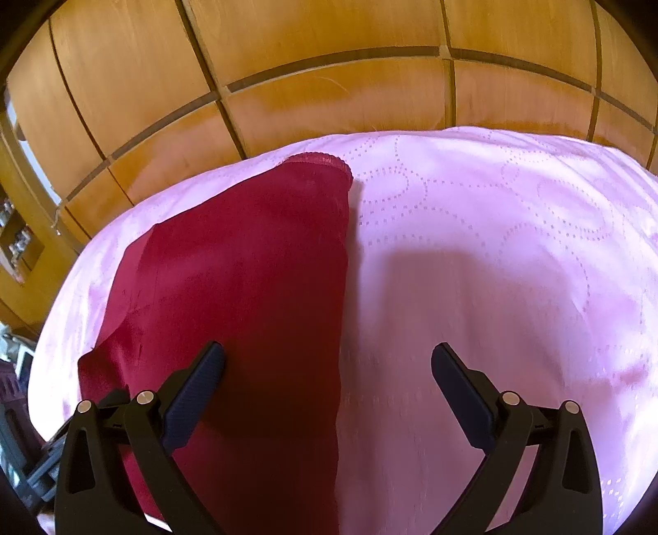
The depth of the surface at (533, 315) is 5 inches.
The estimated depth of the surface at (473, 336) from the camera is 6 inches.
The camera's distance to the surface at (533, 236) comes out to 7 inches.
The image puts the surface at (365, 457) at a depth of 5 inches.
The z-distance from the camera to the surface at (530, 155) is 9 inches.
In camera coordinates, the surface at (141, 137) has a depth of 15 inches.
The surface at (478, 458) lies at roughly 4 inches from the camera.
